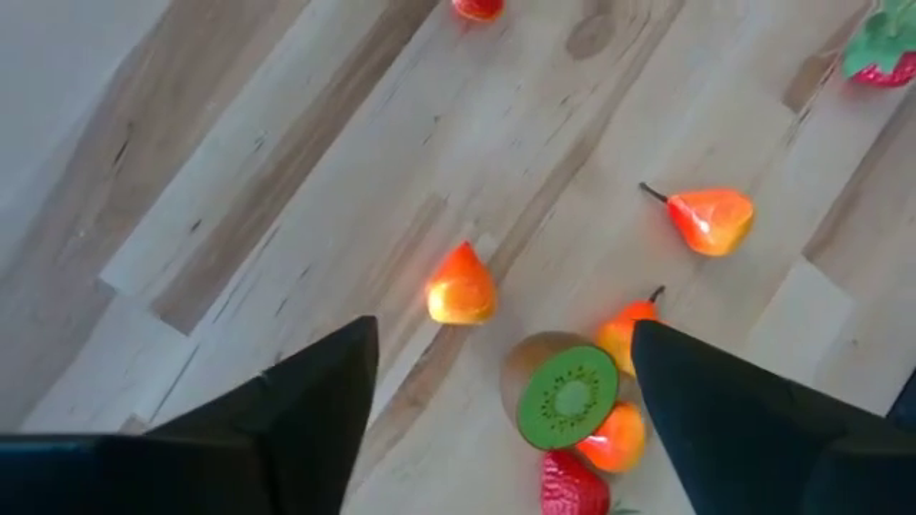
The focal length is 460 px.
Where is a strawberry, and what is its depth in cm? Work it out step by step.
Pixel: (576, 488)
Edges: (541, 482), (606, 482)
Size in pixels = 606 - 541 = 65 px
Real size ~ 2.8 cm
Distance from the camera = focal length * real size / size in pixels = 460 * 2.8 / 65 = 19.8 cm
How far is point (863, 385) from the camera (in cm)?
24.6
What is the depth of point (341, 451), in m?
0.081
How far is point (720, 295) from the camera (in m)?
0.232
